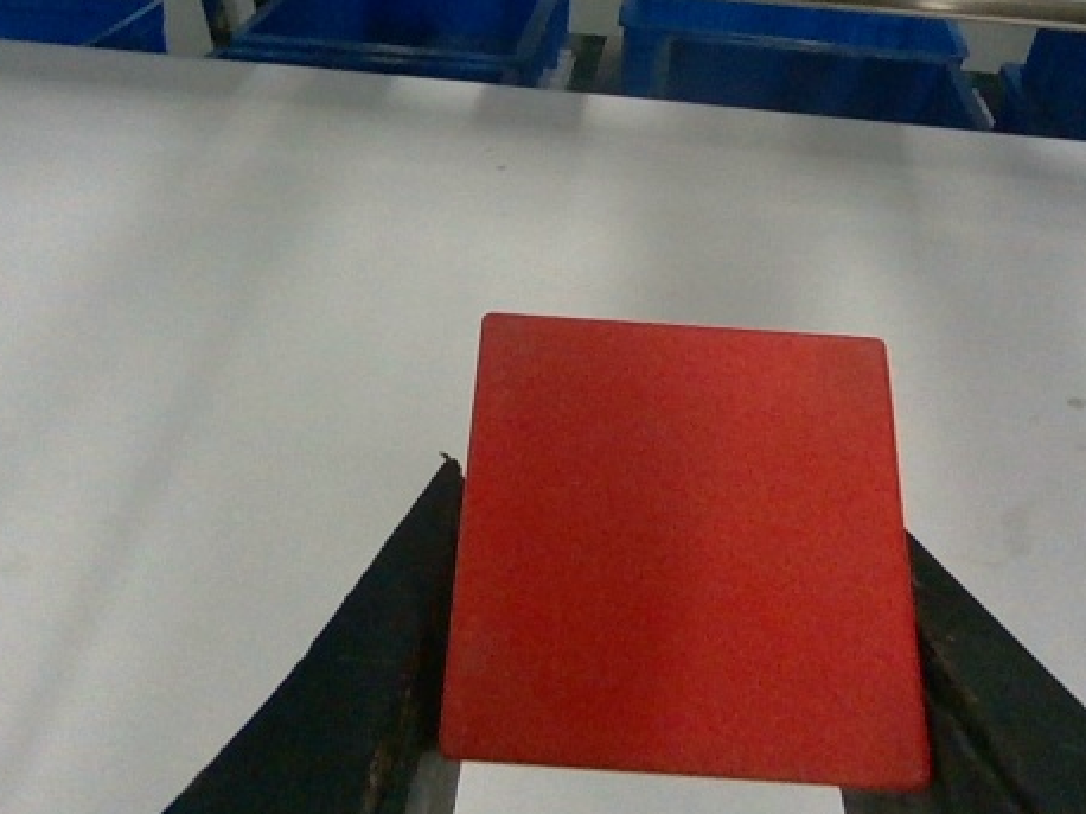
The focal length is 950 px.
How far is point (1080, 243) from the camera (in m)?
0.427
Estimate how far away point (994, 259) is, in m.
0.419
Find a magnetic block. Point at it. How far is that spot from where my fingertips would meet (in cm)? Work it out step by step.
Where the fingertips would meet: pixel (640, 498), depth ~ 10.1 cm
Magnetic block: pixel (676, 549), depth ~ 7.4 cm
Ahead = object depth - fingertip depth = 7.4 - 10.1 = -2.7 cm
Right of the fingertips ~ 0.0 cm
Down from the fingertips ~ -0.2 cm
Straight-line distance = sqrt(ahead**2 + right**2 + down**2) = sqrt((-2.7)**2 + 0.0**2 + (-0.2)**2) = 2.7 cm
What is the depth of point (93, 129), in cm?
48.2
